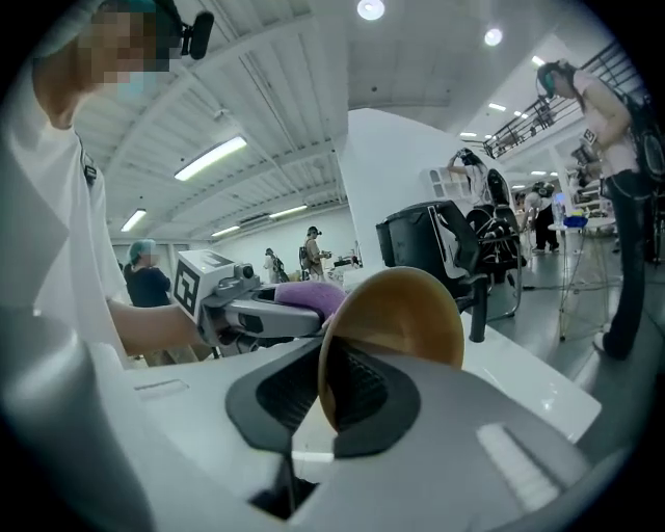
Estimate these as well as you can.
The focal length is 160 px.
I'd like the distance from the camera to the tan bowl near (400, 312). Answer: 0.13m
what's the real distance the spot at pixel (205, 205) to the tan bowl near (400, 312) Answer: 4.56m
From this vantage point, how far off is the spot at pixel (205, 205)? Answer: 3.17m
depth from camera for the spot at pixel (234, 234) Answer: 5.13m
